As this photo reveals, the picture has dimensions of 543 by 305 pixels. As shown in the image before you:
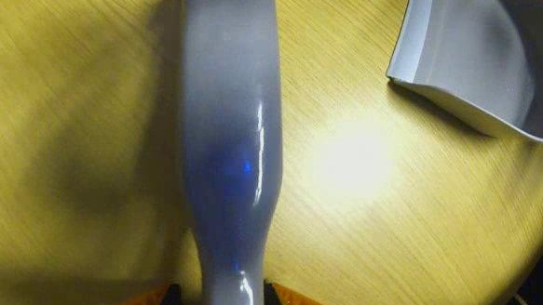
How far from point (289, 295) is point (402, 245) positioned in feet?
0.294

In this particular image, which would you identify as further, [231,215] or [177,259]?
[177,259]

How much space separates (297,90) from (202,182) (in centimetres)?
9.0

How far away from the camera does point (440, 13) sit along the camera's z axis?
18.7 cm

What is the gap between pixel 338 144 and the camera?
167 millimetres

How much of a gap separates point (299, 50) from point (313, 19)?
0.089 ft

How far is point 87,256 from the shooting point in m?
0.138

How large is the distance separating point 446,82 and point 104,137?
22.2cm

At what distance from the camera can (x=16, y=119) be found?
125mm

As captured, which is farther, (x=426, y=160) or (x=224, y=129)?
(x=426, y=160)

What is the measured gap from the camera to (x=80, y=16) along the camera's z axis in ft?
0.432

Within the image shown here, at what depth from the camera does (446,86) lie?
179mm

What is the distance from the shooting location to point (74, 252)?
136 mm

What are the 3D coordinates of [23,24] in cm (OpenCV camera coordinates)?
(-15.0, -9.5, 12.2)

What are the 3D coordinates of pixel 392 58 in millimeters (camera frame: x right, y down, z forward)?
(81, -68, 174)

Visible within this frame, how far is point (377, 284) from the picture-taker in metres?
0.173

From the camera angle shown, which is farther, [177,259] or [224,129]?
[177,259]

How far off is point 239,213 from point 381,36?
157mm

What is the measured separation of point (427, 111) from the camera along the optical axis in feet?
0.587

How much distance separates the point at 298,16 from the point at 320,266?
0.171 meters

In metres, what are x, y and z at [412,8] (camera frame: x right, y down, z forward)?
(0.110, -0.120, 0.181)
